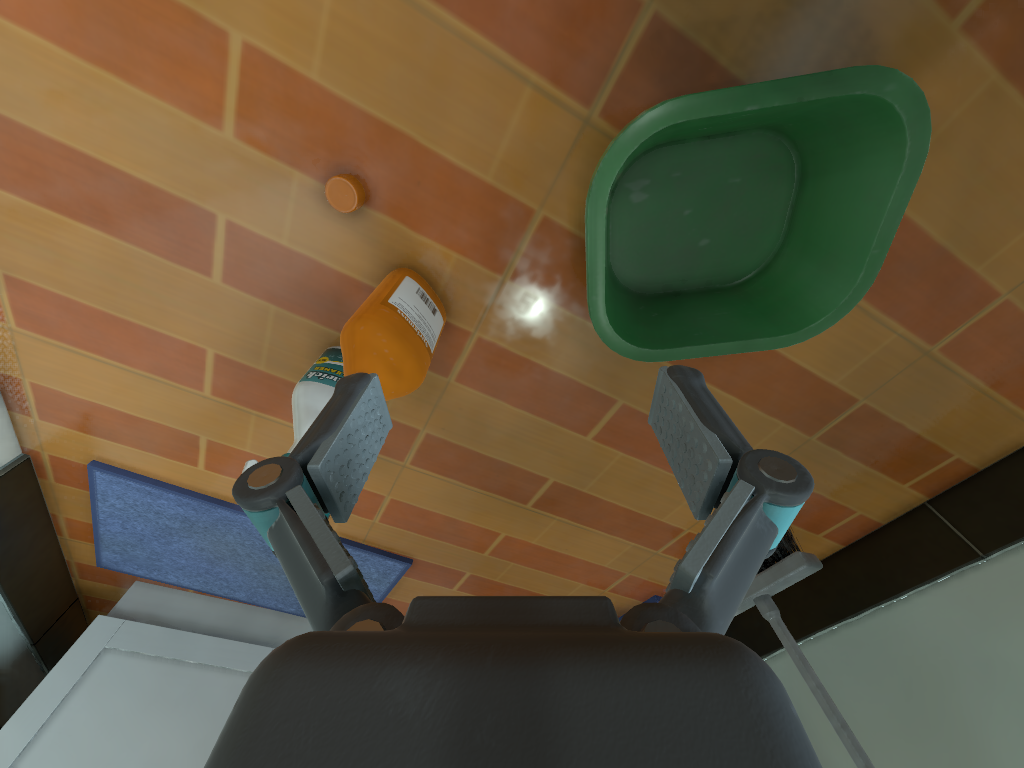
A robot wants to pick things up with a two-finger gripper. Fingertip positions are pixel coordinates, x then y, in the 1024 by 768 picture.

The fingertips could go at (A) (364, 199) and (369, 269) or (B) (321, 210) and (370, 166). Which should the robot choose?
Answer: B

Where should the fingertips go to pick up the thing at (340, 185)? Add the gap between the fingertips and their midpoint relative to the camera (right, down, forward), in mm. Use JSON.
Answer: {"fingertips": [[334, 165], [361, 218]], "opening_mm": 59, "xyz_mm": [-195, -228, 446]}

